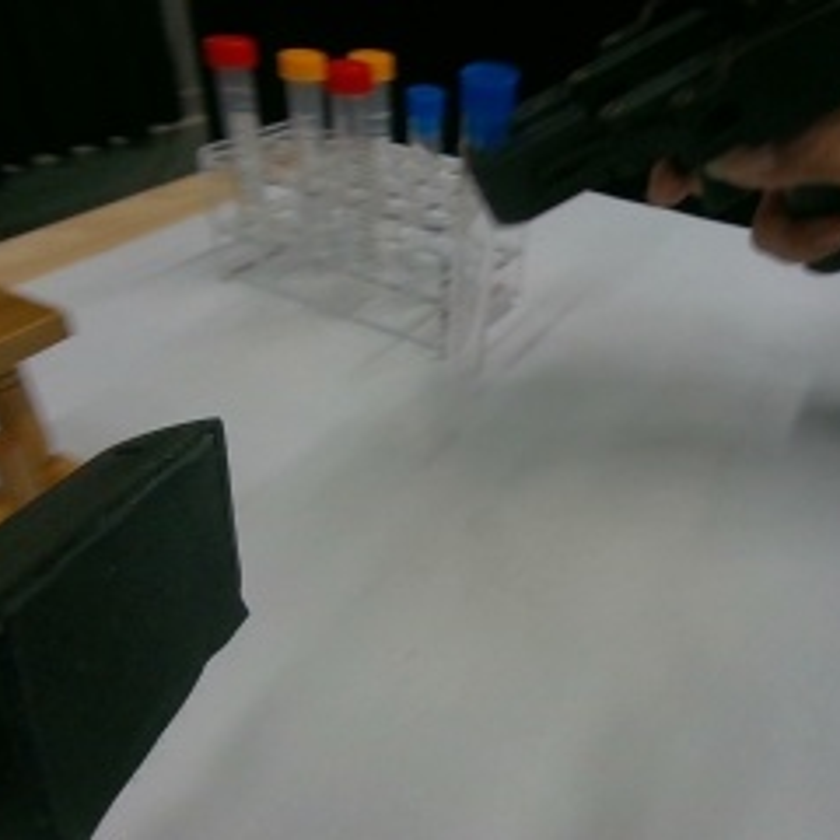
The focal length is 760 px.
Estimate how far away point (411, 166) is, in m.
0.403
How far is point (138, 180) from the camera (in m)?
2.152
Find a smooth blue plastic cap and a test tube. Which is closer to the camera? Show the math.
Smooth blue plastic cap: pixel (488, 78), depth ≈ 22.6 cm
Test tube: pixel (229, 47), depth ≈ 36.2 cm
Comparison: 22.6 < 36.2
Closer to the camera: smooth blue plastic cap
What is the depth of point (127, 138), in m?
2.335
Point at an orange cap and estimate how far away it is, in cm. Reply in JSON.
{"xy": [302, 61], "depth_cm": 37.5}
